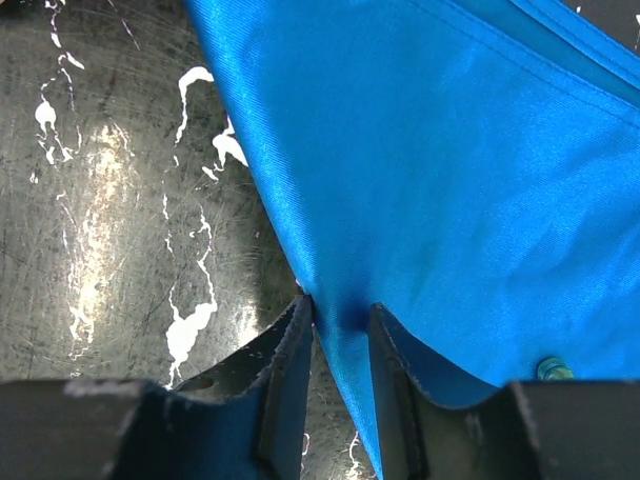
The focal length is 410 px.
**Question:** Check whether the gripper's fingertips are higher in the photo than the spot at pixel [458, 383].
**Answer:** Yes.

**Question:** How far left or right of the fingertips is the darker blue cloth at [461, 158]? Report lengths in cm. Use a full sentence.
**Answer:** The TCP must translate sideways to align with the darker blue cloth at [461, 158], by 4.2 cm right.

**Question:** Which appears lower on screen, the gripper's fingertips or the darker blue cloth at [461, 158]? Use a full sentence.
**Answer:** The gripper's fingertips are lower in the image.

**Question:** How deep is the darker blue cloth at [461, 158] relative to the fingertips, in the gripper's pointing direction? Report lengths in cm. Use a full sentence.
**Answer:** Depth-wise, along the approach, the darker blue cloth at [461, 158] lies in front of the fingers by 3.3 cm.

